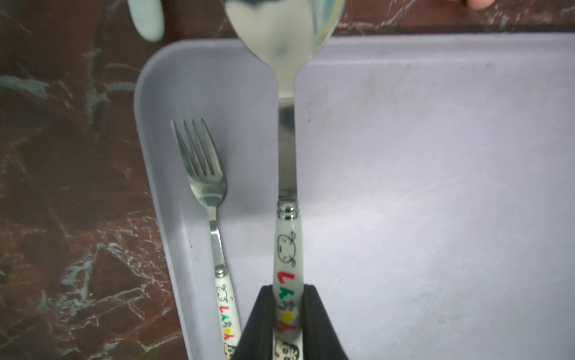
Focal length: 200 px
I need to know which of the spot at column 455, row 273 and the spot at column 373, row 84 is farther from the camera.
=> spot at column 455, row 273
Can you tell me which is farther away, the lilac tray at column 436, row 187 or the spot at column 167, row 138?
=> lilac tray at column 436, row 187
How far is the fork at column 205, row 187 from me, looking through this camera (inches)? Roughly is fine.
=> 5
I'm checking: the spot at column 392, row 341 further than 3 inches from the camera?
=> yes
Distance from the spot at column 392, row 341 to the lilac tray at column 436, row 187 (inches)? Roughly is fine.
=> 5
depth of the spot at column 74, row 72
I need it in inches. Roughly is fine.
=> 5
